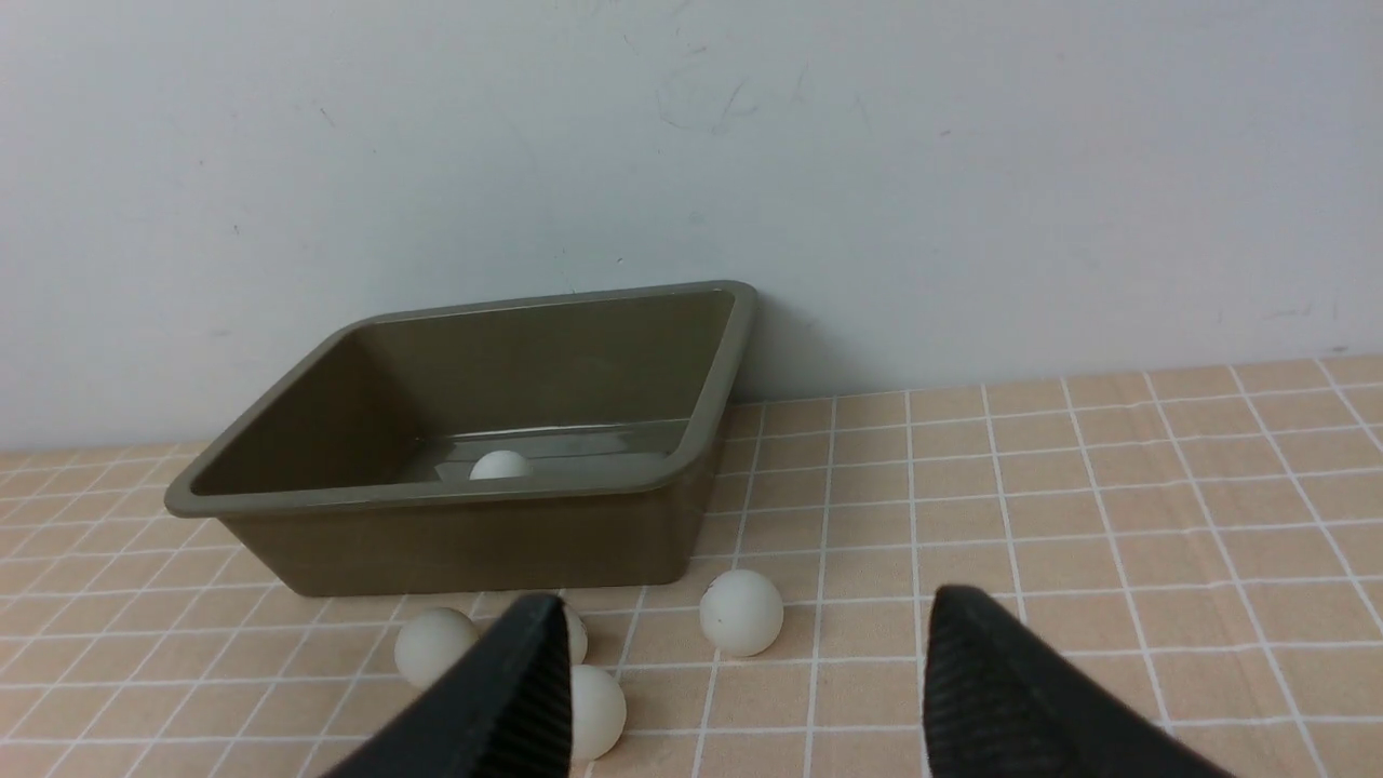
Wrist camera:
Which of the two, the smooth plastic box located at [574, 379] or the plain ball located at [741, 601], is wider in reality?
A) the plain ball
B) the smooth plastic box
B
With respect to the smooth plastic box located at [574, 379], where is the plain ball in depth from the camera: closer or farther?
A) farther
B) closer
B
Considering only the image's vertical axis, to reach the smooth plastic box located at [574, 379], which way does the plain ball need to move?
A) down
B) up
B
